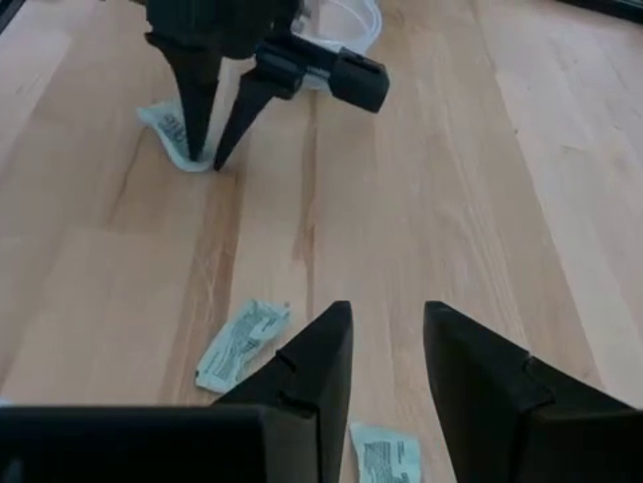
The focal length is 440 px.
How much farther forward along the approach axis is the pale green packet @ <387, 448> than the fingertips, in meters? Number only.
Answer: 0.071
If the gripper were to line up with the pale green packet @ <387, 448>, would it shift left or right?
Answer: right
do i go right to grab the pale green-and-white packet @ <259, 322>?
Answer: no
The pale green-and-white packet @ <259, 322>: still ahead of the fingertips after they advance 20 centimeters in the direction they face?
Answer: no
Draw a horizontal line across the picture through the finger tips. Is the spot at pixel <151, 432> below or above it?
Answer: below
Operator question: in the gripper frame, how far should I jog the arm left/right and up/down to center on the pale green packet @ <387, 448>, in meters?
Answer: right by 0.011, then down by 0.114
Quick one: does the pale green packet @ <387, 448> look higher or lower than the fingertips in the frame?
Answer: lower
